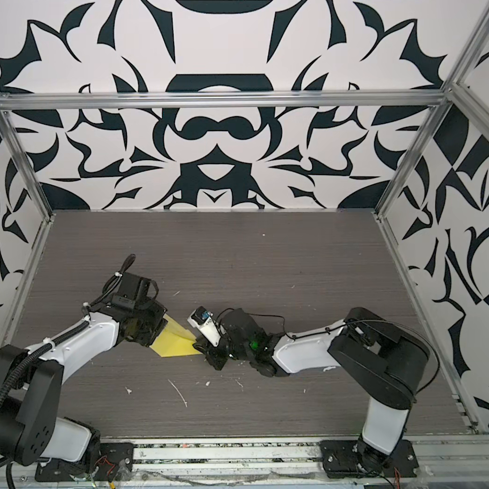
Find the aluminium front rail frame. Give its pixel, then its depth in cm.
(484, 461), 77.6 cm
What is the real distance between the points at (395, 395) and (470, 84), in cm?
85.5
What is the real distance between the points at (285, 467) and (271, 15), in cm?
100.7
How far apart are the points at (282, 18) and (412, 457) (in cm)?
102.0
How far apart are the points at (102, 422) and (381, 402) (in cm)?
60.6
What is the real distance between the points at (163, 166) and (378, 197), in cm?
76.2
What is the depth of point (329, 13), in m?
0.817
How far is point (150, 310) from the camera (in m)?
0.817
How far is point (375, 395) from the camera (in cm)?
51.2
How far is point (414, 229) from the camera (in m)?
1.104
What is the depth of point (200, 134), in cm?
107.1
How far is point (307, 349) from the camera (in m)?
0.603
